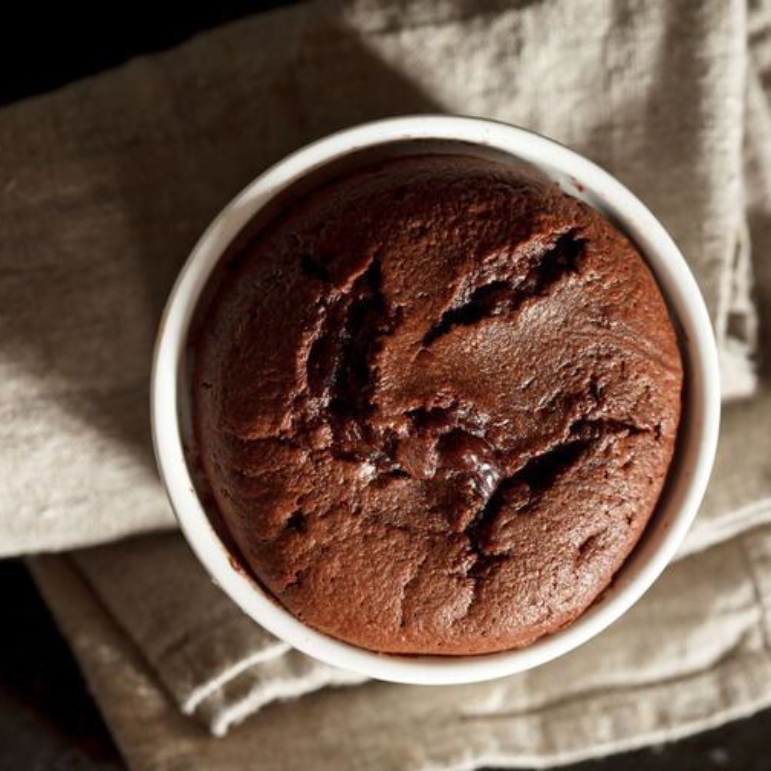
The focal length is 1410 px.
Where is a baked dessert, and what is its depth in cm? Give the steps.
Position in the image: (435, 407)
Edges: (403, 650), (467, 159)
Size in pixels = √((467 − 403)² + (650 − 159)²) = 495 px
True size ≈ 8.1 cm
Distance = focal length × true size ÷ size in pixels = 1410 × 8.1 ÷ 495 = 23.1 cm
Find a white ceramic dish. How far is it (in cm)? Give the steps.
Position in the image: (505, 152)
Edges: (161, 344), (716, 418)
Size in pixels = √((716 − 161)² + (418 − 344)²) = 560 px
True size ≈ 9.6 cm
Distance = focal length × true size ÷ size in pixels = 1410 × 9.6 ÷ 560 = 24.2 cm
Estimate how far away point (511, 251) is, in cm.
22.8
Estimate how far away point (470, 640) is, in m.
0.239
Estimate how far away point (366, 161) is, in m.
0.247
